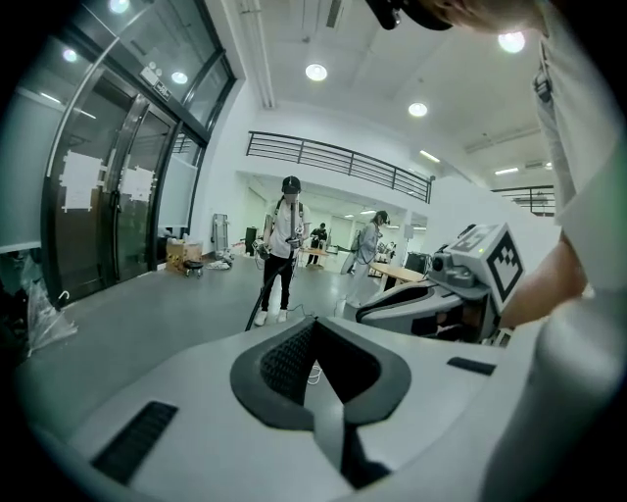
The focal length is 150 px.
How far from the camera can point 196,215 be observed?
2.63 meters

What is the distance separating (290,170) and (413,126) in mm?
4355

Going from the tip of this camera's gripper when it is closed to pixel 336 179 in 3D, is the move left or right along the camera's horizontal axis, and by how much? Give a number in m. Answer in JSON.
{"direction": "right", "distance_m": 0.625}

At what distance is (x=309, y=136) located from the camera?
3.93 metres

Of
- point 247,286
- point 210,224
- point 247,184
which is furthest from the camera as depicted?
point 247,184

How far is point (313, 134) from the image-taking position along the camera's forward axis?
3.93m

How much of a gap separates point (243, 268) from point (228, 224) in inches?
56.81

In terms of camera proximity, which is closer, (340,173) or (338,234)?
(340,173)

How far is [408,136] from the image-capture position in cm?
396.4

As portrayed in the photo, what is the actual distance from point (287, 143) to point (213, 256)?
12.331 ft

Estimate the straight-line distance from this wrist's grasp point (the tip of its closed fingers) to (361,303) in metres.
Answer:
2.73

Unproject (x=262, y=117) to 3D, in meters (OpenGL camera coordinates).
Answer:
(-1.691, 4.222, -3.705)

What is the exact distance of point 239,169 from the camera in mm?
3683

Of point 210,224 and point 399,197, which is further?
point 399,197

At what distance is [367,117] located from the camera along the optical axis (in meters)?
3.67

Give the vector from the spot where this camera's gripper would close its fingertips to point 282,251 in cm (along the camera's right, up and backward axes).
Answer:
(-32.8, 1.7, -135.5)

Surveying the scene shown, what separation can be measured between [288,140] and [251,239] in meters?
3.61

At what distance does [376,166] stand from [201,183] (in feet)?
15.80

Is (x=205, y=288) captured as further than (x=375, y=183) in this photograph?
No

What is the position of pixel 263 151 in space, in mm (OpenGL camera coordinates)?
(-1528, 2866, -3817)

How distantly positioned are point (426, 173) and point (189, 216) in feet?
26.38

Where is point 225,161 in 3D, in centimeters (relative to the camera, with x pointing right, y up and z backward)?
(-218.2, 213.3, -302.1)

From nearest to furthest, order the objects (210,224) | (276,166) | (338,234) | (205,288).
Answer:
(205,288)
(210,224)
(276,166)
(338,234)

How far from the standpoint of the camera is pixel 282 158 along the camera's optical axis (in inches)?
154.37

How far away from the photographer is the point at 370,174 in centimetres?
420.8

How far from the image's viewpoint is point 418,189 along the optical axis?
4.47 metres

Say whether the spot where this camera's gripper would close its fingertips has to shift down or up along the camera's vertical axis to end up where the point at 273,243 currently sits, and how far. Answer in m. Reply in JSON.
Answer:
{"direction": "up", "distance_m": 0.096}
